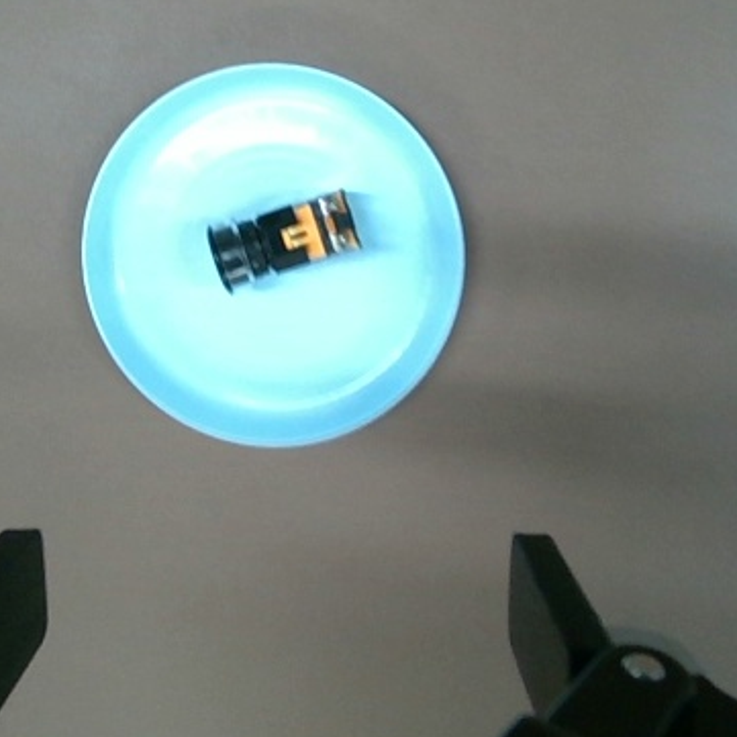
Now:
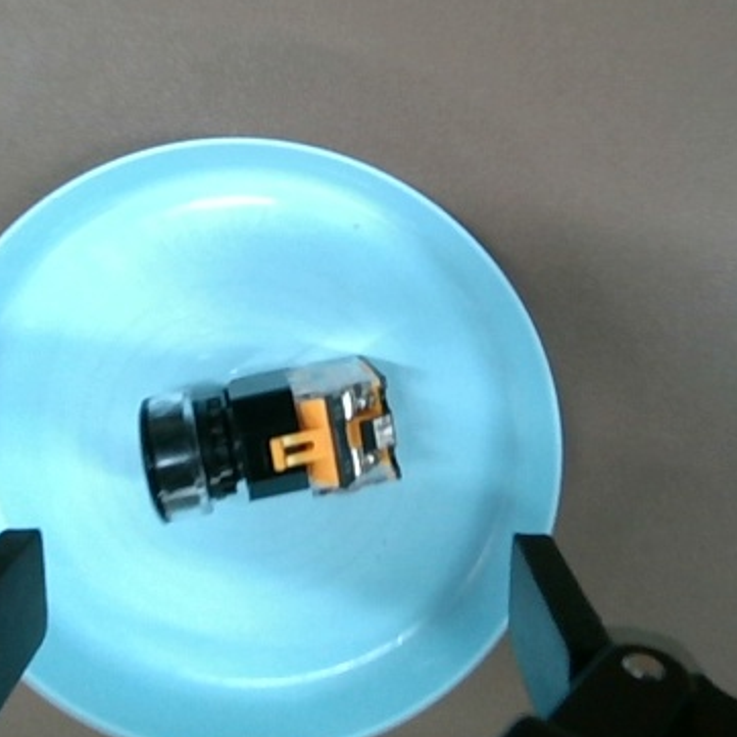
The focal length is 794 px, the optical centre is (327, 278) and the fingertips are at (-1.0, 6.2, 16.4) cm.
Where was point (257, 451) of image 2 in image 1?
[275, 239]
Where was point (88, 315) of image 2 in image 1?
[171, 189]
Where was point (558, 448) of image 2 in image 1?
[459, 231]
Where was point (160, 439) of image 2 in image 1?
[221, 245]
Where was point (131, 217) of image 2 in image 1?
[189, 124]
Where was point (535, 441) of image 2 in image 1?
[445, 228]
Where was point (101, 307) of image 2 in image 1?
[178, 183]
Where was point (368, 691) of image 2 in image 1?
[364, 397]
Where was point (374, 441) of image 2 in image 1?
[343, 228]
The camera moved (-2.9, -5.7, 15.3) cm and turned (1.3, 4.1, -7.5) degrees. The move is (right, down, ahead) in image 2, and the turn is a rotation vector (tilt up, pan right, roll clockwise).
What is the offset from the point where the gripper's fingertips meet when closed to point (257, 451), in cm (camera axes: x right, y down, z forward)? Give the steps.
Same point in image 1: (275, 239)
Lens distortion: small
Corrected for the turn = (275, 239) rotated by (-1.3, -4.1, 7.5) degrees = (222, 247)
Disparity in y = 247 − 451 = -204 px
Pixels from centre = 247 − 278 = -31 px
Depth = (focal length × move down − pixels from centre × move ahead) / disparity = (794 × (-5.7) − (-31) × 15.3) / (-204) = (-4525.8 − (-474.3)) / (-204) = -4051.5 / (-204) = 19.9 cm
Right of the camera = (x − centre x) × depth / focal length = (257 − 327) × 19.9 / 794 = -1.8 cm
Down from the camera = (y − centre y) × depth / focal length = (451 − 278) × 19.9 / 794 = 4.3 cm
Offset = (right, down, depth) − fingertips = (-1.8, 4.3, 19.9) − (-1.0, 6.2, 16.4) = (-0.8, -1.9, 3.5) cm
Between the fingers? no
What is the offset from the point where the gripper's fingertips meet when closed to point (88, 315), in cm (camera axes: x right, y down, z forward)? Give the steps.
Same point in image 1: (171, 189)
Lens distortion: small
Corrected for the turn = (171, 189) rotated by (-1.3, -4.1, 7.5) degrees = (124, 182)
Disparity in y = 182 − 315 = -133 px
Pixels from centre = 182 − 278 = -96 px
Depth = (focal length × move down − pixels from centre × move ahead) / disparity = (794 × (-5.7) − (-96) × 15.3) / (-133) = (-4525.8 − (-1468.8)) / (-133) = -3057 / (-133) = 23.0 cm
Right of the camera = (x − centre x) × depth / focal length = (88 − 327) × 23.0 / 794 = -6.9 cm
Down from the camera = (y − centre y) × depth / focal length = (315 − 278) × 23.0 / 794 = 1.1 cm
Offset = (right, down, depth) − fingertips = (-6.9, 1.1, 23.0) − (-1.0, 6.2, 16.4) = (-5.9, -5.1, 6.6) cm
Between the fingers? no
